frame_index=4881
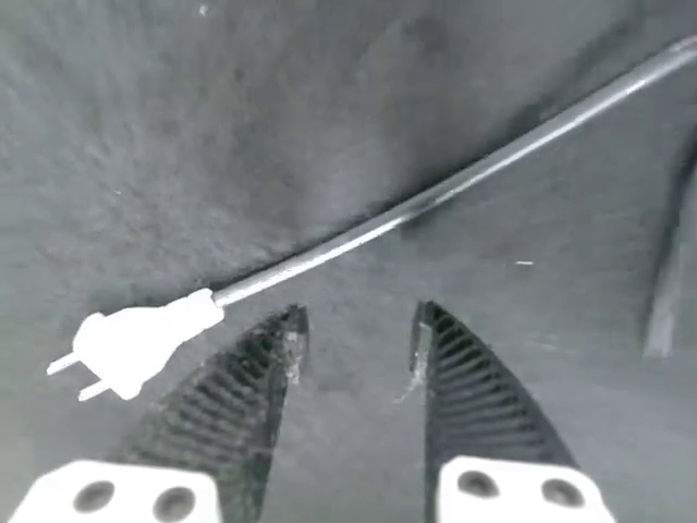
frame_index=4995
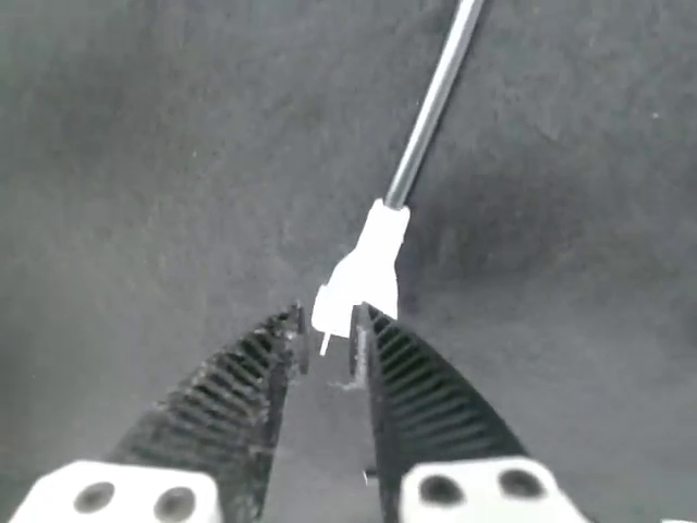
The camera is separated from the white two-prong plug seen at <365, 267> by 146 mm.
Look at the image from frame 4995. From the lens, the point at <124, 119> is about 128 mm away.
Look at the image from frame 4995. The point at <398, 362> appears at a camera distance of 109 mm.
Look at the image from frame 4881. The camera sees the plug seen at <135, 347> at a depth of 157 mm.
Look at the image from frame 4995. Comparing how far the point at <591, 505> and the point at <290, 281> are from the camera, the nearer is the point at <290, 281>.
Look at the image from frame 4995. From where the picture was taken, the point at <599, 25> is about 106 mm away.
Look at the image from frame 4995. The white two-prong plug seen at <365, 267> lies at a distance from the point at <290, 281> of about 27 mm.
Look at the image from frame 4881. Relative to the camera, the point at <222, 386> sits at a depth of 99 mm.
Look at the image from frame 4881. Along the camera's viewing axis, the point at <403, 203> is 143 mm out.
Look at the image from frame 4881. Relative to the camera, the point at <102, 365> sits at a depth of 159 mm.
